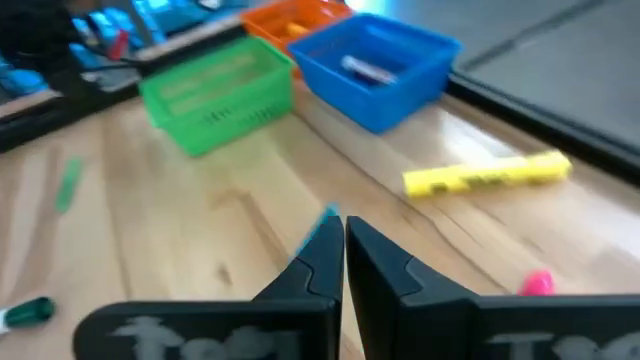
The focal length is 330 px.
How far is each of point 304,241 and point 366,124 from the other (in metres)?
0.137

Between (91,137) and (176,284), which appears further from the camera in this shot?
(91,137)

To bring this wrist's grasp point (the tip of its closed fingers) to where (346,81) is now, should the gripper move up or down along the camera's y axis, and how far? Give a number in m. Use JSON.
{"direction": "up", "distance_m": 0.104}

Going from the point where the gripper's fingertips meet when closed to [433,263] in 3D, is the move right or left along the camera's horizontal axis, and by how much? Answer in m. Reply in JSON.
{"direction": "right", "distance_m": 0.067}

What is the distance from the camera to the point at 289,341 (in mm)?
36

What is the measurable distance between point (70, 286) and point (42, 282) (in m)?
0.030

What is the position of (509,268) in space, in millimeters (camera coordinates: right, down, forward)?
(122, 58, 206)

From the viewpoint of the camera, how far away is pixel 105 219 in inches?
12.11

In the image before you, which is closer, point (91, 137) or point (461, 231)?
point (461, 231)

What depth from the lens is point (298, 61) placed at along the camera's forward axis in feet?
1.187

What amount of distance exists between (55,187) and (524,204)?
0.458 metres

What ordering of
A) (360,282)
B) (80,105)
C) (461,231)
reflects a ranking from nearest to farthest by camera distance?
1. (360,282)
2. (461,231)
3. (80,105)

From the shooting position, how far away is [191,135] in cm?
32.9

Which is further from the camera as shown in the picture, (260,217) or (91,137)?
(91,137)

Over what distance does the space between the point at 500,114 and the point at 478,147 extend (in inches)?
1.76

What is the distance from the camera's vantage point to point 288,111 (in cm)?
37.4

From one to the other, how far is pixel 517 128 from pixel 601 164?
68 mm

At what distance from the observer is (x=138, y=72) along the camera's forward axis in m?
0.483

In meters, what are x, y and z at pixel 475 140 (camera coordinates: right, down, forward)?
(0.141, -0.033, 0.290)

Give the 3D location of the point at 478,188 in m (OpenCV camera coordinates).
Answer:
(0.125, 0.009, 0.253)

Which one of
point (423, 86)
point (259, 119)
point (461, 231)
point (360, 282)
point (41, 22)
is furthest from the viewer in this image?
point (41, 22)

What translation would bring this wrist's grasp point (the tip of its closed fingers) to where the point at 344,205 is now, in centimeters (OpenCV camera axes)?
(1.1, 0.5, 15.8)

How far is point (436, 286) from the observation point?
0.063 m

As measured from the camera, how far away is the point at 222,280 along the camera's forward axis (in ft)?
0.782

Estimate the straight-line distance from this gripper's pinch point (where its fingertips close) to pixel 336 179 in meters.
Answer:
0.180

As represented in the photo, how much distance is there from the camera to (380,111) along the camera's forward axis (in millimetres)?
294

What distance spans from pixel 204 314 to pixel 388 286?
0.040 meters
